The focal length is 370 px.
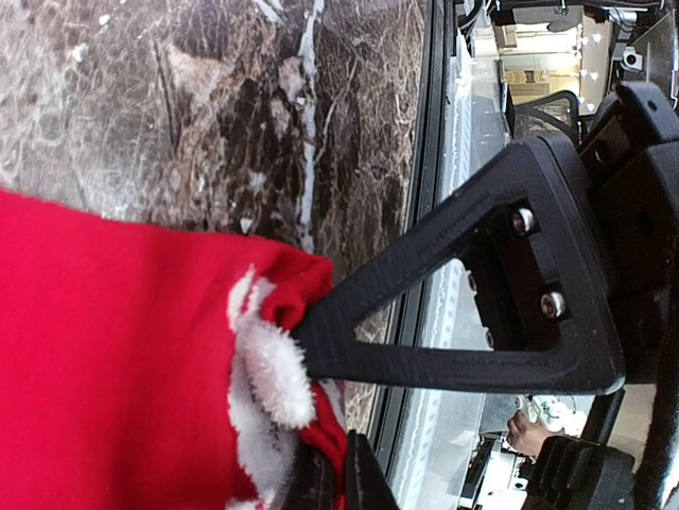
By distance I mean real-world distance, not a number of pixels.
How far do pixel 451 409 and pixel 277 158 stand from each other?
29.1cm

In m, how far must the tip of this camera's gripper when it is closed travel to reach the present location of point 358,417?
0.056

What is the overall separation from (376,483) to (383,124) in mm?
134

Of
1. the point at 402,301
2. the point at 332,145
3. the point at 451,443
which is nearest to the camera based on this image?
the point at 332,145

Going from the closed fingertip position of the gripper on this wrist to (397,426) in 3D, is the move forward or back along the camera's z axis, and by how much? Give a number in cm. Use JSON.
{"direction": "forward", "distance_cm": 10.0}

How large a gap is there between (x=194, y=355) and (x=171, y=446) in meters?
0.019

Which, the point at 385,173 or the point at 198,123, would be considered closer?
the point at 198,123

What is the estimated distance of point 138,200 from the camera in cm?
6.0

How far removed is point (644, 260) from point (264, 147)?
9.7 cm

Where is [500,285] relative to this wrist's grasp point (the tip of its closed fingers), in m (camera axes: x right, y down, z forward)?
(0.046, -0.044, 0.006)

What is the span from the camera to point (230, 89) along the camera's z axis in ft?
0.252

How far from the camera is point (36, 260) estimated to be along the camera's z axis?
41 millimetres

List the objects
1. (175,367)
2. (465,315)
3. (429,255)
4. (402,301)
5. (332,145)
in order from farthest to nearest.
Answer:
1. (465,315)
2. (402,301)
3. (332,145)
4. (429,255)
5. (175,367)

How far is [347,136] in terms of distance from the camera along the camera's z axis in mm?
124

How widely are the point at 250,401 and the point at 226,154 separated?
0.056 metres

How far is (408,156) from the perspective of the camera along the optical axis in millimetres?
178

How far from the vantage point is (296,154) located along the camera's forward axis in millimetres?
100

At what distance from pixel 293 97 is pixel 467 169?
0.232 meters

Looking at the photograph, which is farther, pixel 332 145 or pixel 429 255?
pixel 332 145

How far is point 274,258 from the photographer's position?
3.43 inches

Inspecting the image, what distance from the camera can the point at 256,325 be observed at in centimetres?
8.1

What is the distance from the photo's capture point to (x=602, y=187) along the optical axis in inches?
2.80

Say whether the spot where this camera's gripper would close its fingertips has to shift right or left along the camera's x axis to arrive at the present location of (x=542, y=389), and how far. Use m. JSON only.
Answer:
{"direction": "right", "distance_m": 0.048}

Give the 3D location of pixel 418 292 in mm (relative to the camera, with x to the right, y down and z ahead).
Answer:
(49, 20, 198)

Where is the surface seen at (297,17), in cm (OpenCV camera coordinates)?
(-1.0, -7.3, 9.4)

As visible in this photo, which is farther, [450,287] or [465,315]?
[465,315]

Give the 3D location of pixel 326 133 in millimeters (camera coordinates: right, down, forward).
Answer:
(-1, -39, 112)
